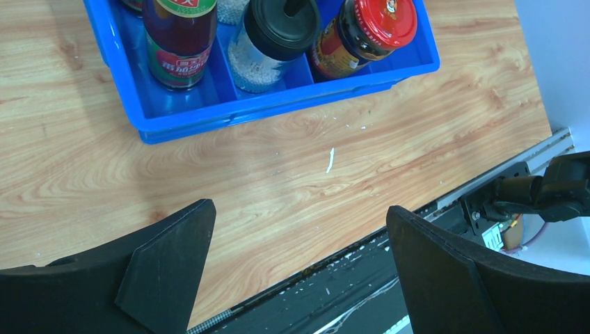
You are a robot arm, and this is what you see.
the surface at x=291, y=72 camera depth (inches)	13.1
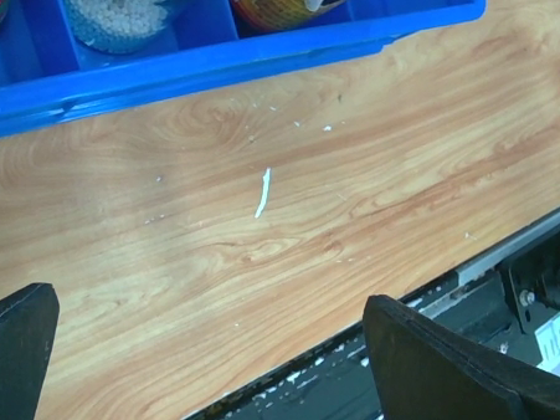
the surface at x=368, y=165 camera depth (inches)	16.0
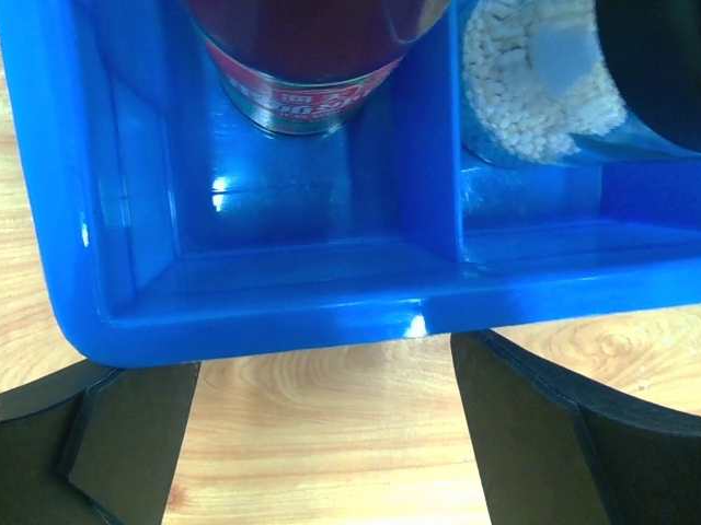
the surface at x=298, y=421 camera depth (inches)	7.6
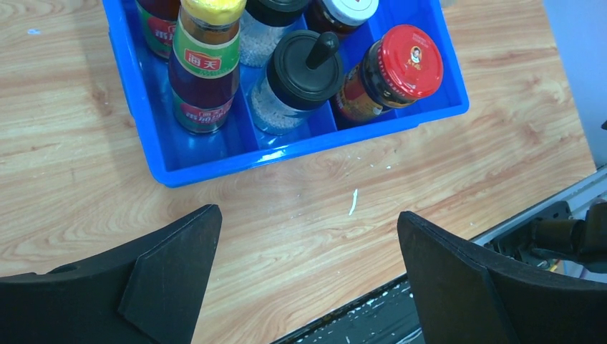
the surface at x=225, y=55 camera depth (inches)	7.4
